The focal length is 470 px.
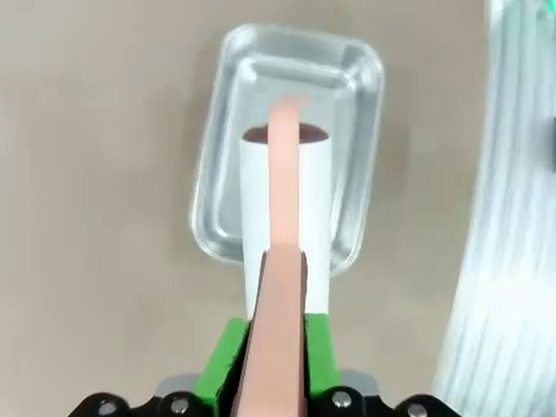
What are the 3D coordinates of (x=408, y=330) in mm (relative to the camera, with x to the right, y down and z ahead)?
(119, 111, 411)

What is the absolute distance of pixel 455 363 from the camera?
1.849 feet

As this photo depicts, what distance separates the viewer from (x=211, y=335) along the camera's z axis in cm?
40.4

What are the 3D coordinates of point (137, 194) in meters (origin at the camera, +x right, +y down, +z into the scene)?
(-0.122, -0.013, 0.397)

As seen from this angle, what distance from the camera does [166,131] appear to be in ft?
1.305

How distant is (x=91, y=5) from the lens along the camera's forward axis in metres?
0.391

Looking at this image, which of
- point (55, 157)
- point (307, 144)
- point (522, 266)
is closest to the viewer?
point (307, 144)

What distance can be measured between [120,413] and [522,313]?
0.604 metres

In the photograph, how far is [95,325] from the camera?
0.398 meters

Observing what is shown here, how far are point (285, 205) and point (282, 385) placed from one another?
0.083 m

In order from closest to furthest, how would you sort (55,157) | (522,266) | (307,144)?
(307,144) < (55,157) < (522,266)

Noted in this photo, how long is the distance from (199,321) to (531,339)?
1.503 ft

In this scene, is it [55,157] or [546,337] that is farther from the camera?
[546,337]

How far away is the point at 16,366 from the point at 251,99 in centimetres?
33.8

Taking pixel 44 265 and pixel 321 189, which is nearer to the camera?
pixel 321 189

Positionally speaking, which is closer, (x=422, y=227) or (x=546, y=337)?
(x=422, y=227)

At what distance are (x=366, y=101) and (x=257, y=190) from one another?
183 mm

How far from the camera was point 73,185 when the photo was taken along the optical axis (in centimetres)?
39.4

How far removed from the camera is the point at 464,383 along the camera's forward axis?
565mm

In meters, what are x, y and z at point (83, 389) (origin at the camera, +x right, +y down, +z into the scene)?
(-0.184, 0.171, 0.399)

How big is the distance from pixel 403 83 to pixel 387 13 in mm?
69

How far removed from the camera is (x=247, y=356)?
125mm

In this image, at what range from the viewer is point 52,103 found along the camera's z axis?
0.391 metres
